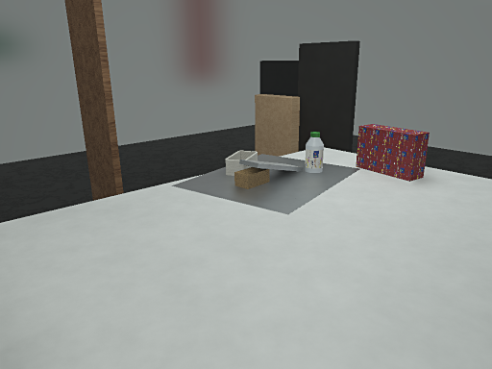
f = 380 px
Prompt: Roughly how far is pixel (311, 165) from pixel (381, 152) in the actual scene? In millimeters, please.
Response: approximately 223 mm

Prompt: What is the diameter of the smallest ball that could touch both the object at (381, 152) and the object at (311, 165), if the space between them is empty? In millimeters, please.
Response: approximately 131 mm

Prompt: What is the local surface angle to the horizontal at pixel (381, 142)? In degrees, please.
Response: approximately 90 deg

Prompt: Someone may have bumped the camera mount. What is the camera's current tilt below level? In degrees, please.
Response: approximately 18 deg

